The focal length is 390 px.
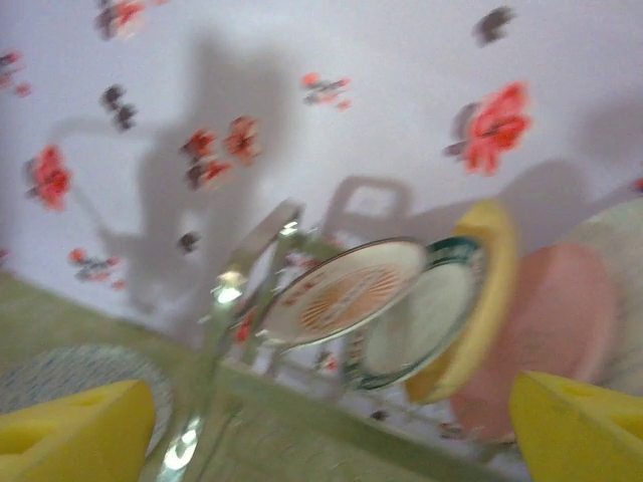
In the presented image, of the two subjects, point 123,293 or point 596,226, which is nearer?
point 596,226

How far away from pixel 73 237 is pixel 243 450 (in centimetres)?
47.9

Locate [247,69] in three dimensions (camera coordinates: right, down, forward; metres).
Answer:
(-0.105, -0.237, 0.536)

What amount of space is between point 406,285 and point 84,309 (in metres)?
0.682

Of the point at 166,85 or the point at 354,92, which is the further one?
the point at 166,85

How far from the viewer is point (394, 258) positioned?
1.294 ft

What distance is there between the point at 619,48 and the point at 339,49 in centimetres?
32.5

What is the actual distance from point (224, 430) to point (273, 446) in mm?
83

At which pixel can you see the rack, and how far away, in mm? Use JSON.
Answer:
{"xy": [225, 300], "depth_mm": 309}

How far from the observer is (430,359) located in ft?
0.945

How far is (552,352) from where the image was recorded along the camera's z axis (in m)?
0.307

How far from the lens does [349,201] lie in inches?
22.75

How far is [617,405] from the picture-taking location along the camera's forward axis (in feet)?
0.237

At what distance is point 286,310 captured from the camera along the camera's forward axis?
0.409 m

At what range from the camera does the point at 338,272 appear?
439 mm

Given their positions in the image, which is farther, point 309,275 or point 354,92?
point 354,92

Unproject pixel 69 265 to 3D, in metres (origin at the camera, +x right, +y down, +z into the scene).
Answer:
(-0.480, 0.045, 0.731)

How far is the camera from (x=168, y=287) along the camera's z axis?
705mm
